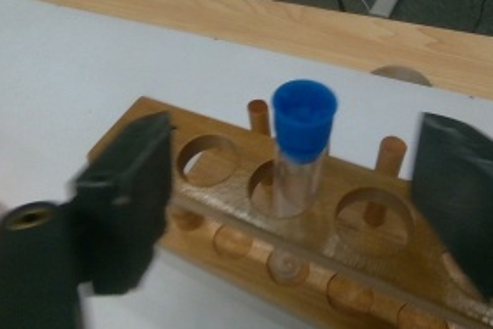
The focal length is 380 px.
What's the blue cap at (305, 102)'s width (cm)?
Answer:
~1.3 centimeters.
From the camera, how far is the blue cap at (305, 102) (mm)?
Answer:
~96 millimeters.
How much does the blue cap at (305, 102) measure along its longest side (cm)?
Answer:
~2.1 centimeters.
